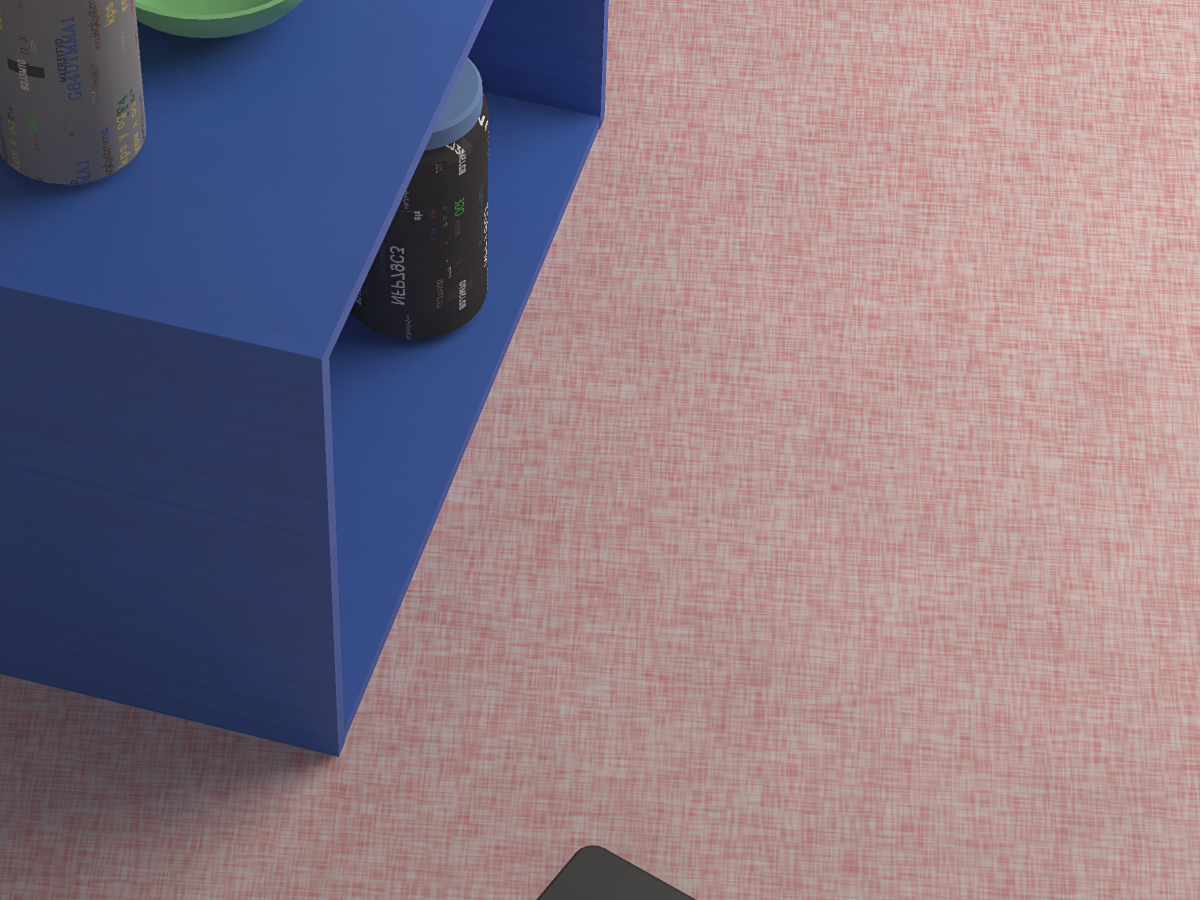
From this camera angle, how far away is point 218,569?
1.677m

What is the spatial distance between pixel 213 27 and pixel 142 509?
21.8 centimetres

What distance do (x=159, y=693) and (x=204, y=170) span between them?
10.85 inches

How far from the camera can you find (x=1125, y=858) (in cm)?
173.0

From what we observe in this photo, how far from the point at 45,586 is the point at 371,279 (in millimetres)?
269

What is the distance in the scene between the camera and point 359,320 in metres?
1.928

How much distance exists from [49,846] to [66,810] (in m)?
0.022

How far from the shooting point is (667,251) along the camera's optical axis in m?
1.990

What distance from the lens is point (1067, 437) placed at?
190.7cm

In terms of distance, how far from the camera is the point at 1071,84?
208.7 centimetres

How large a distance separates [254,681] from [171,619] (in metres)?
0.050

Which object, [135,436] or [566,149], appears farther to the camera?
[566,149]

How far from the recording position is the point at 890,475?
6.188 ft

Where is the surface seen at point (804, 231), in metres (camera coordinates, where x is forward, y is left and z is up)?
(2.003, -0.111, 0.118)

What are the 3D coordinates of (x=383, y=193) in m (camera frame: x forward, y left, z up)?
(1.620, 0.095, 0.112)

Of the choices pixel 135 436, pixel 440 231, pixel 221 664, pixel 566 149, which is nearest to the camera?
pixel 135 436

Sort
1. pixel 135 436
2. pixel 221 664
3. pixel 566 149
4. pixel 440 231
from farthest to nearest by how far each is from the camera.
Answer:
pixel 566 149
pixel 440 231
pixel 221 664
pixel 135 436

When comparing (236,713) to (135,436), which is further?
(236,713)

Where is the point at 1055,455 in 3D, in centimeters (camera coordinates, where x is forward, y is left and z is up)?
(189.8, -23.4, -0.3)

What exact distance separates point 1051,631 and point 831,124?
0.373 metres

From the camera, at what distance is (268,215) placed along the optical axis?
5.280 ft

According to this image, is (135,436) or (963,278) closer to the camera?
(135,436)

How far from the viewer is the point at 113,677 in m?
1.761
